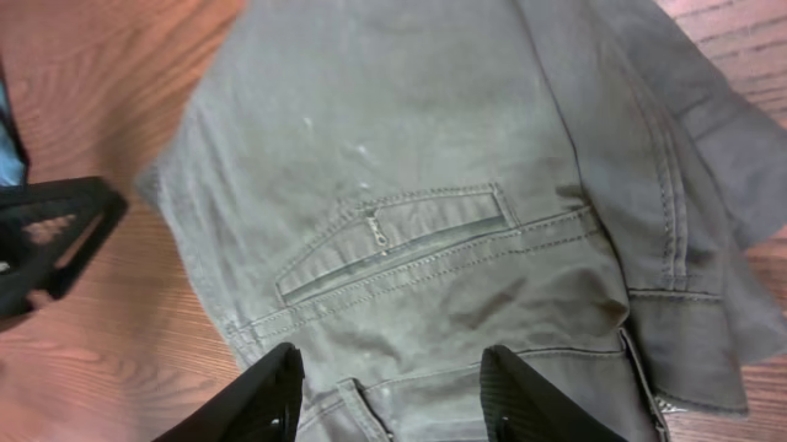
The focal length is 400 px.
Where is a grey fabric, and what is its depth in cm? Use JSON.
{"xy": [433, 186], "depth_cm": 20.1}
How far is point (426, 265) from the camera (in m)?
0.211
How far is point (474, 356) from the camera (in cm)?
21.0
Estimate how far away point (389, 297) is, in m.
0.225
